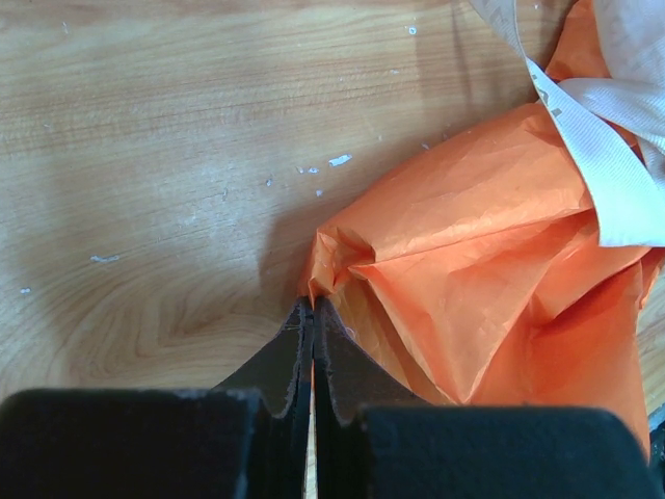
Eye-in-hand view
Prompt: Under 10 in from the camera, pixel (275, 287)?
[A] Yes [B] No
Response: A

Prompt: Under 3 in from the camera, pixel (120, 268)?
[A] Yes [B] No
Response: B

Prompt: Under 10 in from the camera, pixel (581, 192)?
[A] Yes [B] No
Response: A

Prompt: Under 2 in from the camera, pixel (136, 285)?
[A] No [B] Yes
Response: A

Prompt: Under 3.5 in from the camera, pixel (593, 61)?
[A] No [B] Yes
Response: A

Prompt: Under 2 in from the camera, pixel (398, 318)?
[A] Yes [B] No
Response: B

